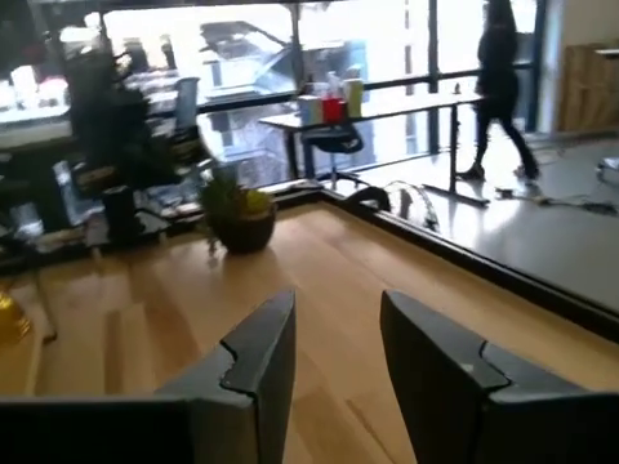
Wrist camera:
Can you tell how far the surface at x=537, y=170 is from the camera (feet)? Roughly 12.3 feet
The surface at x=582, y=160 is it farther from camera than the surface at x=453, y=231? Yes
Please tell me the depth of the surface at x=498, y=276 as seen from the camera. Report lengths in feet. Roughly 1.5 feet
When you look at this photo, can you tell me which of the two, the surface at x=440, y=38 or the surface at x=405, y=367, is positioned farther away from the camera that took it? The surface at x=440, y=38
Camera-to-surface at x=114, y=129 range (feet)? Roughly 1.7 feet
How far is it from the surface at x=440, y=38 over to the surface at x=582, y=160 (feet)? Roughly 6.4 feet
